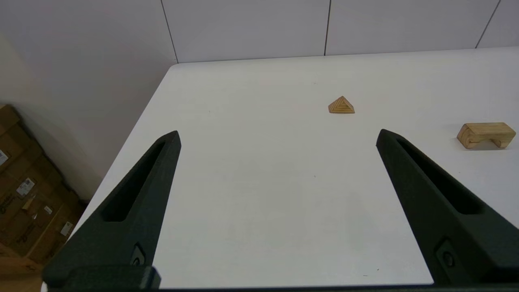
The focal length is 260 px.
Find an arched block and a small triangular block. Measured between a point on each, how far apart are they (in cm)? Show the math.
Arched block: at (485, 134), depth ≈ 39.1 cm
Small triangular block: at (342, 105), depth ≈ 49.5 cm
Offset across the image ≈ 19.7 cm
Depth offset = 49.5 - 39.1 = 10.4 cm
Straight-line distance = sqrt(offset across the image^2 + depth offset^2) = sqrt(19.7^2 + 10.4^2) = 22.3 cm
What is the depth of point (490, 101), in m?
0.507
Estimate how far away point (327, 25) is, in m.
0.649
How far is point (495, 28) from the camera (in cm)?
66.3
